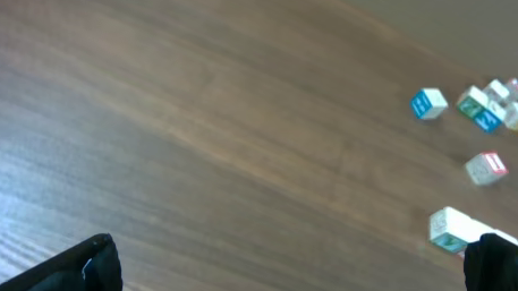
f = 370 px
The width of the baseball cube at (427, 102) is 4.2 centimeters.
